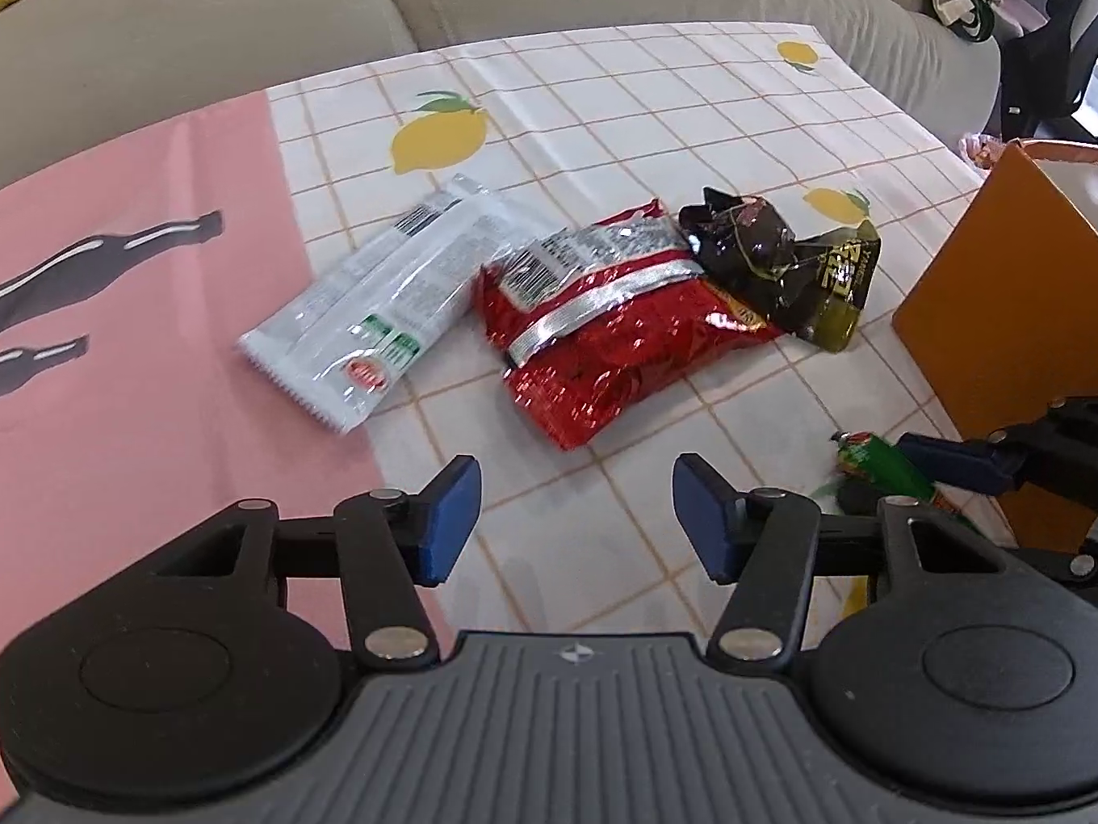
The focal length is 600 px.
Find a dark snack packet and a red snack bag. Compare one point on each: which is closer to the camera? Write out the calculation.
Dark snack packet: pixel (807, 286), depth: about 25.3 cm
Red snack bag: pixel (601, 315), depth: about 21.6 cm
Depths: 21.6 < 25.3
Closer to the camera: red snack bag
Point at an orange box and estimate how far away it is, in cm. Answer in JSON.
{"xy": [1037, 304], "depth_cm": 19.0}
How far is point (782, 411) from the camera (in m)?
0.234
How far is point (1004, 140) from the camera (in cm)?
105.4
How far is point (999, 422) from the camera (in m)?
0.216
